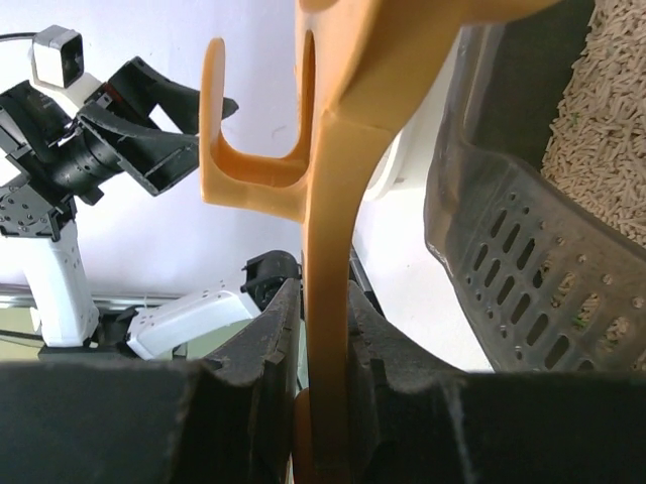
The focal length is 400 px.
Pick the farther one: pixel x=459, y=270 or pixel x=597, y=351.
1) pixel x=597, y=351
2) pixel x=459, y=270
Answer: 2) pixel x=459, y=270
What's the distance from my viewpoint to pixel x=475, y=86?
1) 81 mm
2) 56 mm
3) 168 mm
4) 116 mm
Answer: 3) 168 mm
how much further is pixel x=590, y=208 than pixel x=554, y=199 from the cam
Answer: 27 mm.
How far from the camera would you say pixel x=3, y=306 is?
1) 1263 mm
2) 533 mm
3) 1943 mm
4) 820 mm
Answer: 4) 820 mm
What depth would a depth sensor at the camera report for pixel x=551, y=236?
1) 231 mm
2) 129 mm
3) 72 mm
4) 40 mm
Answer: 2) 129 mm
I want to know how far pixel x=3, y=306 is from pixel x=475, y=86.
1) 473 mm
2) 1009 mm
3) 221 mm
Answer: 2) 1009 mm
